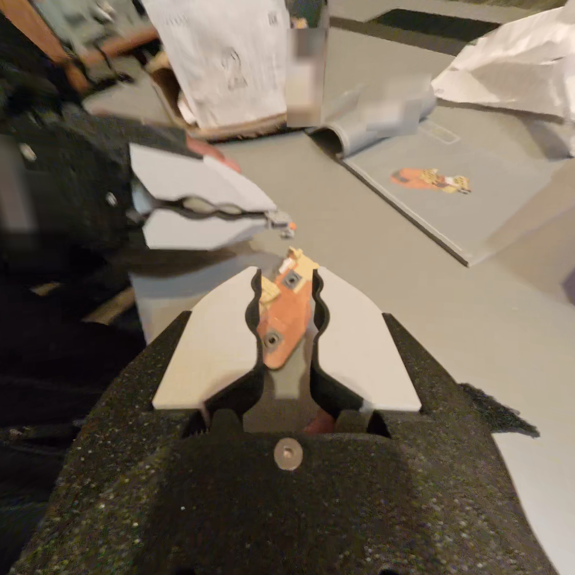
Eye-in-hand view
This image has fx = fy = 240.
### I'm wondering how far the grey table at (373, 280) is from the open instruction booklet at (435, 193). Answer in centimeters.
11.8 centimeters

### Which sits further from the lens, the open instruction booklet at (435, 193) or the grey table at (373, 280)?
the open instruction booklet

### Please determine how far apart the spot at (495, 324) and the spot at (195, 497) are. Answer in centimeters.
20.9 centimeters

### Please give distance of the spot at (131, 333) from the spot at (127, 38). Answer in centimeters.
184.4 centimeters

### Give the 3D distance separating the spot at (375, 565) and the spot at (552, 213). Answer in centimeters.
28.9 centimeters

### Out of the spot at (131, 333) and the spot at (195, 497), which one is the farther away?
the spot at (131, 333)

